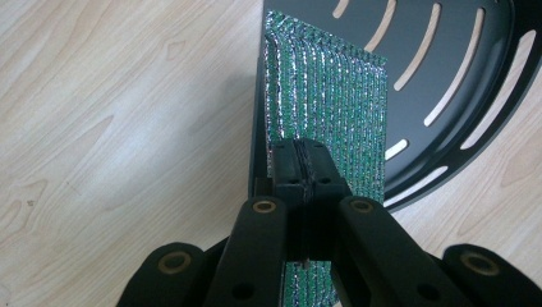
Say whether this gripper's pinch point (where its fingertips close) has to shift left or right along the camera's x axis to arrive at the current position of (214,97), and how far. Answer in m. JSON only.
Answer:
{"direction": "left", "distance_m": 0.056}

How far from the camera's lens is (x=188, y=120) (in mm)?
226

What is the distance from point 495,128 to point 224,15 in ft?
0.75

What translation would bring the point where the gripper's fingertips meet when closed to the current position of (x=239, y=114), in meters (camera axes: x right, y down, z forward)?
(-0.035, -0.040, 0.115)

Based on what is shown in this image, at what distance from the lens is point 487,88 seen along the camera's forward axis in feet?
0.79

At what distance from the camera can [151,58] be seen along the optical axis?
22.6cm

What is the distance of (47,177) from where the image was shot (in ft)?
0.72

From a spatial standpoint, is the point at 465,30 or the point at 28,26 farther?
the point at 465,30

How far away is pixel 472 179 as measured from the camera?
0.24 m

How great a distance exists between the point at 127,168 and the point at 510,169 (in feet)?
1.08

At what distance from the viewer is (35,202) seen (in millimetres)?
217

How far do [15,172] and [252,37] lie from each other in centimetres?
21.7

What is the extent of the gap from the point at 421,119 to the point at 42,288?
0.34 m

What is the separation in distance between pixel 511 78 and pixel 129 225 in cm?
35.0

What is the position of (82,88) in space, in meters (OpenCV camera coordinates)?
(-0.152, -0.052, 0.221)

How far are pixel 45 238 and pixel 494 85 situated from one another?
1.293 feet

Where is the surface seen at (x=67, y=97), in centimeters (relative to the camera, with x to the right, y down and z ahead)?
(-16.4, -4.5, 22.1)

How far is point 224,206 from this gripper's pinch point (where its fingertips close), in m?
0.13

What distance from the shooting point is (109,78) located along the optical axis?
0.22 m

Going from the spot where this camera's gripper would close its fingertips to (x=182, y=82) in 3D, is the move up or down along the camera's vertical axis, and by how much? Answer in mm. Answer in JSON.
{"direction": "up", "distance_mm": 66}

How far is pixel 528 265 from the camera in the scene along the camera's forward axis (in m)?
0.24

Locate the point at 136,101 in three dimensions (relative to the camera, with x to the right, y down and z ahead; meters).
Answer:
(-0.109, -0.042, 0.224)

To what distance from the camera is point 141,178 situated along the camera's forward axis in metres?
0.22

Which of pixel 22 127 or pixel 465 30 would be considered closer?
pixel 22 127
